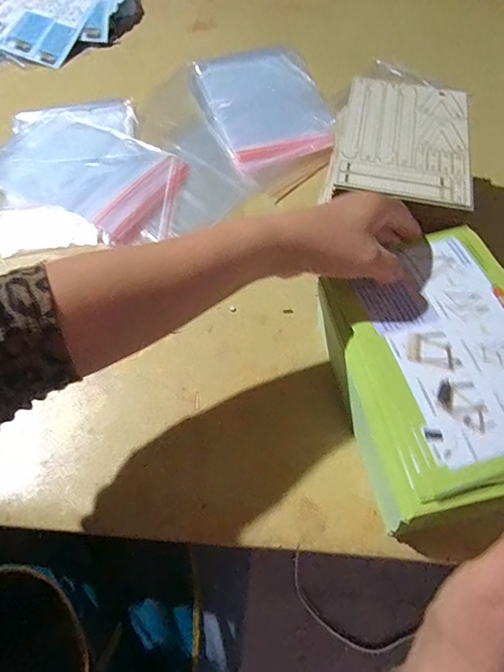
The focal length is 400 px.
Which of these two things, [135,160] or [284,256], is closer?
[284,256]

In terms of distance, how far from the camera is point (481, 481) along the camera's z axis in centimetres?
27.9

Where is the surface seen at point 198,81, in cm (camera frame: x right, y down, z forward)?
(-8.6, -41.1, 65.2)

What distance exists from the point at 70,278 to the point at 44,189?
1.193ft

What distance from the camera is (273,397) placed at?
0.405m

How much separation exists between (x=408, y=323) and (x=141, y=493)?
27.5 centimetres

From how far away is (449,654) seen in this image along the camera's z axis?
9.55 inches

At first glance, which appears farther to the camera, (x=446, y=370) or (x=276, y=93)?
(x=276, y=93)

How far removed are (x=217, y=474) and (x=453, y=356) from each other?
0.226 m

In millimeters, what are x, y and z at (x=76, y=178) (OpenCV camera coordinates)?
(-235, -210, 538)

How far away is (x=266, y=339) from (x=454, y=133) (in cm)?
29.2

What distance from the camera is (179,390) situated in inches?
16.03

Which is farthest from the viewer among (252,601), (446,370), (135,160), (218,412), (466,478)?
(252,601)

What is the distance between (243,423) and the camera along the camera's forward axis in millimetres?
393

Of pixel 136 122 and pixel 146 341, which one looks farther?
pixel 136 122

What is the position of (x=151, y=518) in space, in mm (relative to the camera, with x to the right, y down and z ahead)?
(-88, 160, 352)

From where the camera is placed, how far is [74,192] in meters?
0.527

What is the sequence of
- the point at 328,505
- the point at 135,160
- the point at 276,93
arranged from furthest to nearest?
1. the point at 276,93
2. the point at 135,160
3. the point at 328,505

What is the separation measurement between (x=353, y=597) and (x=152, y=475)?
73.6cm

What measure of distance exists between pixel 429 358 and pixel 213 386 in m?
0.205

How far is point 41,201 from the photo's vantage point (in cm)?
52.6

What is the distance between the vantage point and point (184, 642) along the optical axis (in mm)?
421

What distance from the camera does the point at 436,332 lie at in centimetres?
32.7
